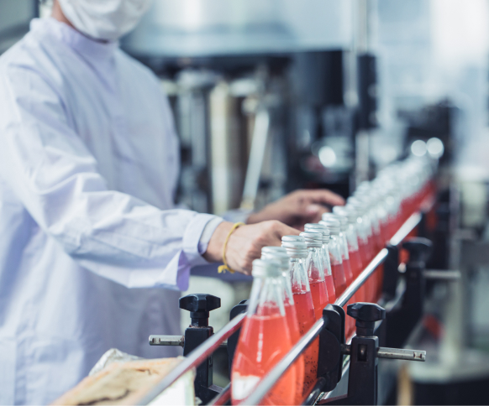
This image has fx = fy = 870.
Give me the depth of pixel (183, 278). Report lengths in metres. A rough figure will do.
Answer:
About 1.21 m
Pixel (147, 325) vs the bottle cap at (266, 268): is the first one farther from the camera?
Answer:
Yep
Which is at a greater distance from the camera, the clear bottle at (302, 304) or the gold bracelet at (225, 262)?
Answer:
The gold bracelet
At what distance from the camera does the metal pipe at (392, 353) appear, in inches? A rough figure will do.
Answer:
About 38 in
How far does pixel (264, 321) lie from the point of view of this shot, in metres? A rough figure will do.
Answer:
About 0.86 m
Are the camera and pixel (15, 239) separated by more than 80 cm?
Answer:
Yep
